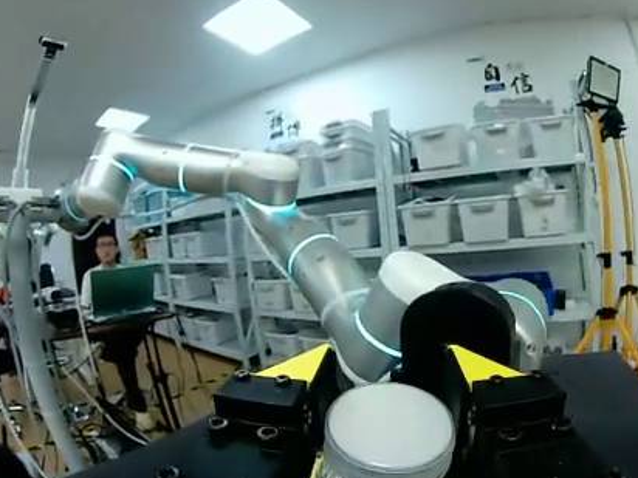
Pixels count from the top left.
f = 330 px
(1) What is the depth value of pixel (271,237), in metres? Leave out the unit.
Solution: 0.560
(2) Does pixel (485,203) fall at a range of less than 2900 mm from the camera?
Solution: Yes.
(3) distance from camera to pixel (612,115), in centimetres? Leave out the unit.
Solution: 108.7
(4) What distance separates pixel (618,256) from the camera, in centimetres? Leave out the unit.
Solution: 137.5
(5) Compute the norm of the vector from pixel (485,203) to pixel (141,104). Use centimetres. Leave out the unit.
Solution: 354.9
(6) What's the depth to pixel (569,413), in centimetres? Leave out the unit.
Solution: 31.1
